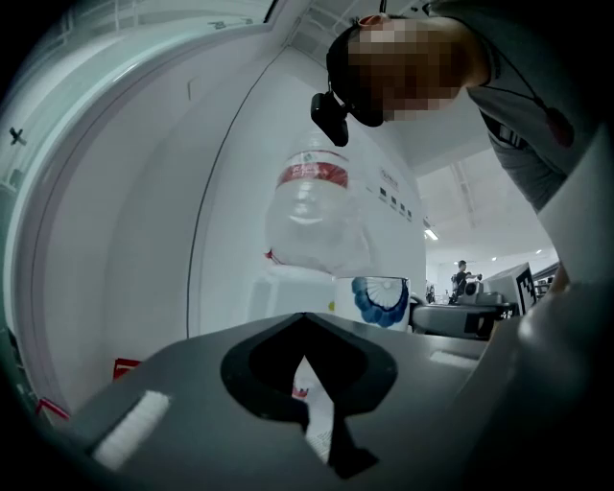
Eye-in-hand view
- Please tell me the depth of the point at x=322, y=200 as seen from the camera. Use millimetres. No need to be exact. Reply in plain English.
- The point at x=322, y=200 is at a depth of 314 mm.
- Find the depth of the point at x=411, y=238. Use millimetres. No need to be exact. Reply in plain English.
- Along the camera's viewing axis, the point at x=411, y=238 is 1089 mm out.
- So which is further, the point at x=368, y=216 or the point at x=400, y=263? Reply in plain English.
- Between the point at x=368, y=216 and the point at x=400, y=263, the one lying at greater depth is the point at x=400, y=263.
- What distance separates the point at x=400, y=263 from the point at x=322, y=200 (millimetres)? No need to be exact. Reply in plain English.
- The distance of the point at x=400, y=263 from the point at x=322, y=200 is about 918 mm.
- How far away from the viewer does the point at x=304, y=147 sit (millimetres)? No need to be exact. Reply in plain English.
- The photo places the point at x=304, y=147 at a depth of 342 mm.
